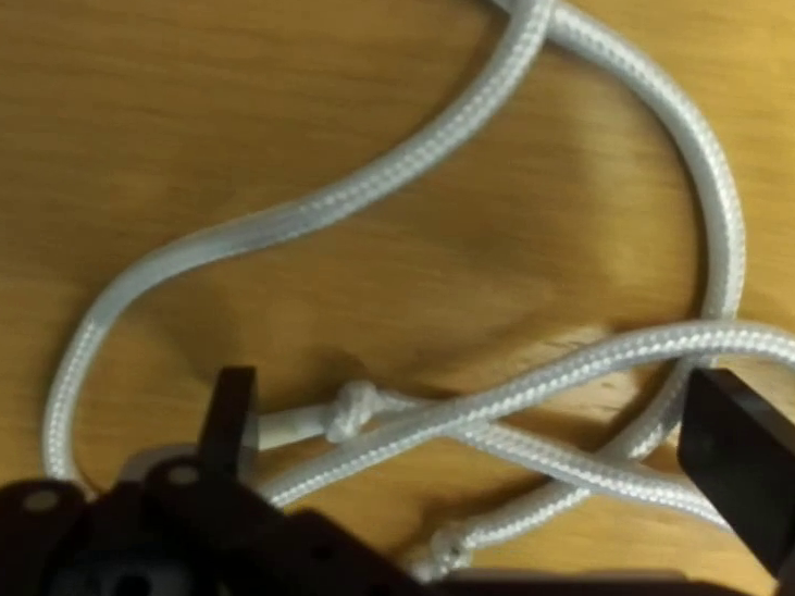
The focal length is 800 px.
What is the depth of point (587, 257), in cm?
15.8
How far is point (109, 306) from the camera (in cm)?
16.4
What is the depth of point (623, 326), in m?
0.164
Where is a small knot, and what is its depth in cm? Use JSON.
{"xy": [359, 401], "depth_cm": 16.7}
